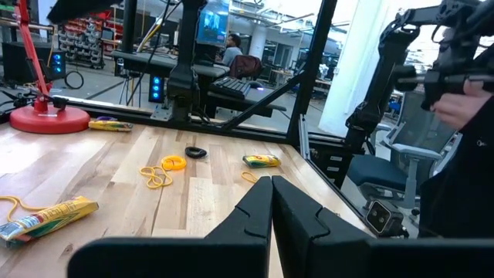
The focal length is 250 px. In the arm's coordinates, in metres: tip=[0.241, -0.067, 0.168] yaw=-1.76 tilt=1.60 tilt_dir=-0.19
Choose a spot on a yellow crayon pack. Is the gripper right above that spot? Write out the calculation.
Yellow crayon pack: at (45, 221)
Spot straight below the gripper: below the picture
Gap right in the picture ≈ -0.212 m
Gap up in the picture ≈ 0.141 m
Picture right, in the arm's axes = (cos(yaw), sin(yaw)) = (cos(-1.76), sin(-1.76)) = (-0.188, -0.982)
Picture up, in the arm's axes = (-sin(yaw), cos(yaw)) = (0.982, -0.188)
Move = gap right · picture right + gap up · picture up = -0.212 · (-0.188, -0.982) + 0.141 · (0.982, -0.188) = (0.178, 0.182) m
Target = tip + move = (0.241, -0.067) + (0.178, 0.182) = (0.419, 0.115) m
Distance to move = √(0.178² + 0.182²) = 0.255 m
Lined up (within 0.02 m)? 0.255 ≥ 0.02, so no
